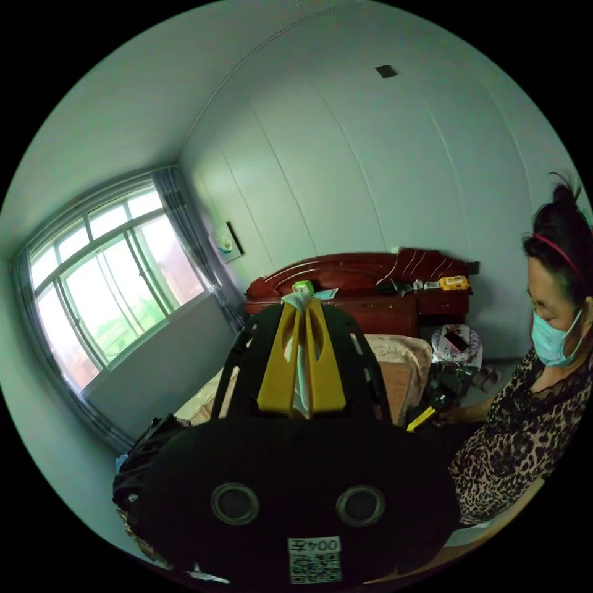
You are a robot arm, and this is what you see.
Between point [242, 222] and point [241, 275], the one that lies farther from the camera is point [241, 275].
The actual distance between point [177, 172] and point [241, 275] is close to 228 cm.
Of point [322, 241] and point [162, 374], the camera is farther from point [162, 374].
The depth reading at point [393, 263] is 113 cm.
